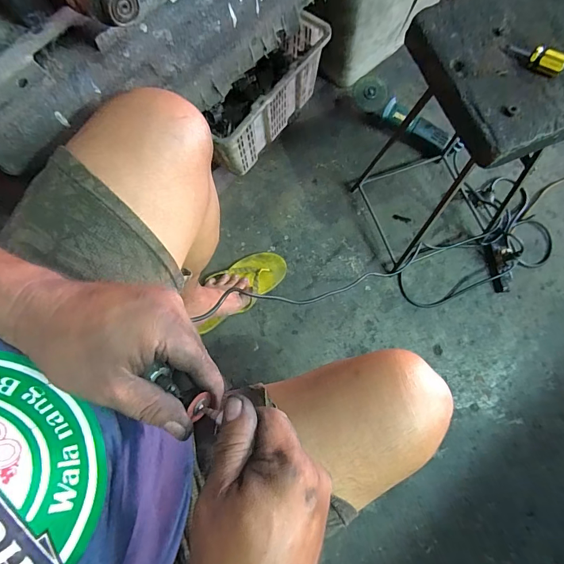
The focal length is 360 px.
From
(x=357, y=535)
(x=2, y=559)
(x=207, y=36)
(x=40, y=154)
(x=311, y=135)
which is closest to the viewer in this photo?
(x=2, y=559)

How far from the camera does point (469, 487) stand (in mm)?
786

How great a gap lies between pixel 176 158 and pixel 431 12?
0.427 metres

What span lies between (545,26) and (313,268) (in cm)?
60.8

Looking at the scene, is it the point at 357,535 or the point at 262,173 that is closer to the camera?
the point at 357,535

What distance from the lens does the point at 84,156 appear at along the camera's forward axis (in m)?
0.368

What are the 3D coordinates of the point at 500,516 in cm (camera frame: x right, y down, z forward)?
(49.2, 52.8, 77.1)

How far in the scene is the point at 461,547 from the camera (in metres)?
0.756

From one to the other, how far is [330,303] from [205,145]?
0.574 m

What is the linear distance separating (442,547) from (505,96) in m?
0.878

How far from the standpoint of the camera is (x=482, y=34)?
0.498m

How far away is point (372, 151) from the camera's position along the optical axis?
3.299 feet

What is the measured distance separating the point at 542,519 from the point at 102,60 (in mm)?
1163

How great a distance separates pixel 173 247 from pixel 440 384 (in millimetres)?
331

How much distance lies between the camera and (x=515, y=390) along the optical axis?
828 millimetres

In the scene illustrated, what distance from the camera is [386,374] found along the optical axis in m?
0.349

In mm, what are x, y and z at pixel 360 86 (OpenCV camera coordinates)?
(206, -510, 956)

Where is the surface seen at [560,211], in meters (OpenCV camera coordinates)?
(0.740, -0.185, 0.931)

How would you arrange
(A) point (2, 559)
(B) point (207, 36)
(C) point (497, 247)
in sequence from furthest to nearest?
(C) point (497, 247) > (B) point (207, 36) > (A) point (2, 559)

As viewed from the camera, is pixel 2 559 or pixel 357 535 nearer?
pixel 2 559

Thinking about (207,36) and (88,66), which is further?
(207,36)

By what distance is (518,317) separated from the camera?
34.41 inches

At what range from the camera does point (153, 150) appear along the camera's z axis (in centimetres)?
36.8
